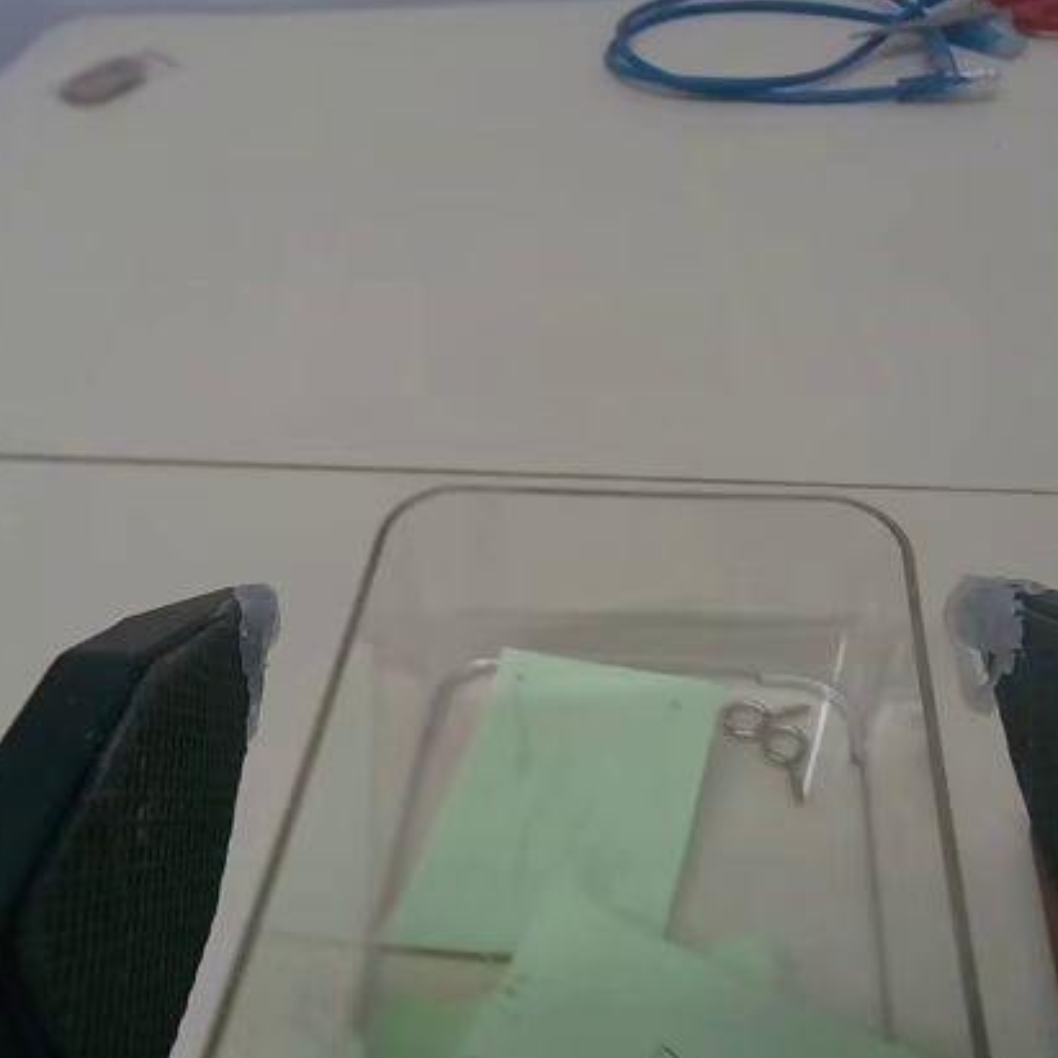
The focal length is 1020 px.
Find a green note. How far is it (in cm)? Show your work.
Position in the image: (575, 788)
Edges: (451, 789), (686, 847)
Size in the image = √((686 - 451)² + (847 - 789)²) = 242 px
Physical size ≈ 5.4 cm
Distance = focal length · physical size / size in the image = 1020 · 5.4 / 242 = 22.8 cm
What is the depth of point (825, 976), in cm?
19.5
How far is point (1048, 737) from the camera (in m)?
0.087
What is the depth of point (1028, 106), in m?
0.435
